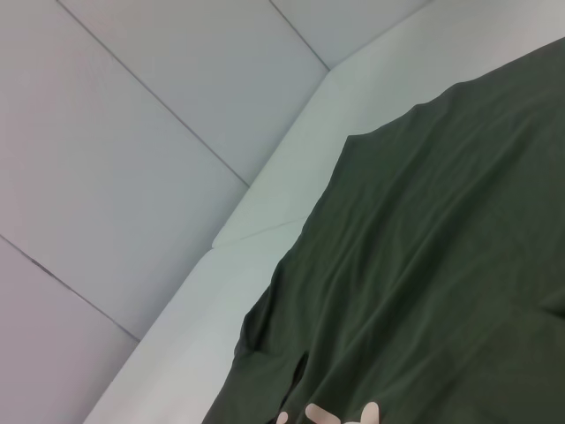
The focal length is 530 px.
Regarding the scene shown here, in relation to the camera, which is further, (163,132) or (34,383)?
(163,132)

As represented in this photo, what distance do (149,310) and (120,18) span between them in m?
0.587

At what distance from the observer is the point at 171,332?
86.6cm

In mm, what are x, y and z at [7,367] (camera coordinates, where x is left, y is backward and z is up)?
(467, -899, -255)

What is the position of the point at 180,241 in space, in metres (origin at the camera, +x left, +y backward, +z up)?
(0.220, -1.095, -0.057)

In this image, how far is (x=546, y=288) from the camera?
35.5cm

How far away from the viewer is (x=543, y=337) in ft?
1.078

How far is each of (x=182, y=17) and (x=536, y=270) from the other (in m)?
1.000

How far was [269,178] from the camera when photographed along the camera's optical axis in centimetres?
109.3

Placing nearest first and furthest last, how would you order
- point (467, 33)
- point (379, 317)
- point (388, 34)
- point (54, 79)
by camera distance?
point (379, 317) → point (467, 33) → point (54, 79) → point (388, 34)

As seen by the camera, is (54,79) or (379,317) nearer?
(379,317)

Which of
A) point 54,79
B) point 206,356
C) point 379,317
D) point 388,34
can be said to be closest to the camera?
point 379,317

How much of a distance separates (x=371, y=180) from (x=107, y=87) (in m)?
0.618

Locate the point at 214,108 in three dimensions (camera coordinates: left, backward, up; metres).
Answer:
(0.163, -1.180, 0.233)

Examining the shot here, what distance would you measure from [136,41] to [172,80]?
10.3 cm

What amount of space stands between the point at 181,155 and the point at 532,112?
751 millimetres

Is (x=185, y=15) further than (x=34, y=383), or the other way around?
(x=185, y=15)

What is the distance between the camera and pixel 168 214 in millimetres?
1089

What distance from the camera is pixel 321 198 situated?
30.85 inches

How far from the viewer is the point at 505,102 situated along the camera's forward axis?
589 millimetres

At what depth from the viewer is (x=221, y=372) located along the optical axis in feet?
2.086

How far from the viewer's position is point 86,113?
1026mm

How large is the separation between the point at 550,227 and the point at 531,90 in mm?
228
